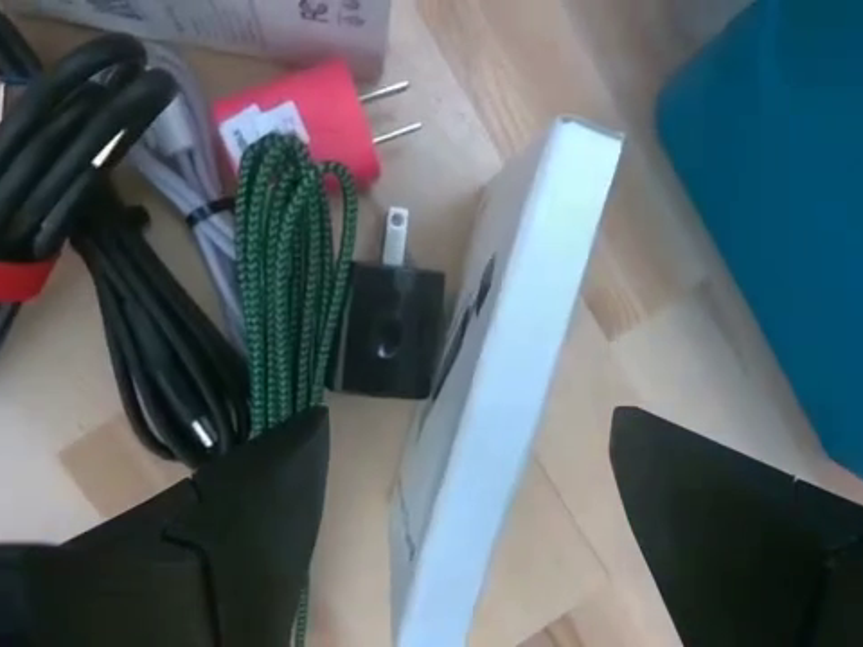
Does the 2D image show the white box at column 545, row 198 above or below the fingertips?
above
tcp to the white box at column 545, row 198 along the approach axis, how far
21 mm
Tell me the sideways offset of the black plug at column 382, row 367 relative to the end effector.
21 mm to the left
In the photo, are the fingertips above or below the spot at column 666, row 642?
above
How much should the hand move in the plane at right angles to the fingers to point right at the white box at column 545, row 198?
15 mm to the right and 39 mm up
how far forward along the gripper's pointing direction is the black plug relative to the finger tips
56 mm
